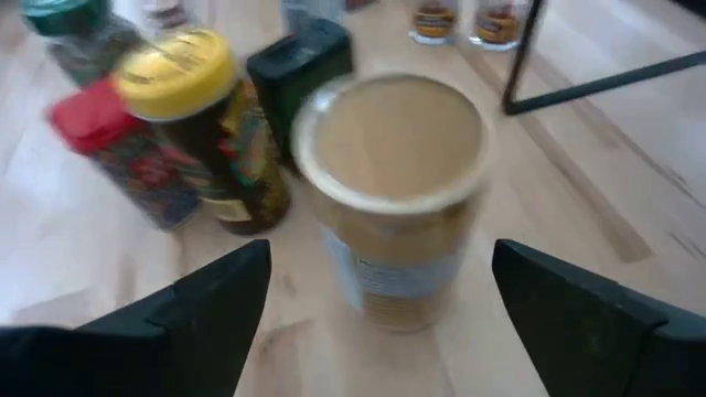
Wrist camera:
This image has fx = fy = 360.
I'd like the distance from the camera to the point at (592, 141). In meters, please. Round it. approx. 0.24 m
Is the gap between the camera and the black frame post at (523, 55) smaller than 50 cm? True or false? true
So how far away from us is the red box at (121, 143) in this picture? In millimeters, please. approx. 179 mm
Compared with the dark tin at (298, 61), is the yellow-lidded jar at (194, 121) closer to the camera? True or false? true
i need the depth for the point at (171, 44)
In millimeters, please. approx. 153 mm
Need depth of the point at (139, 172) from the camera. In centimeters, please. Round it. approx. 19 cm
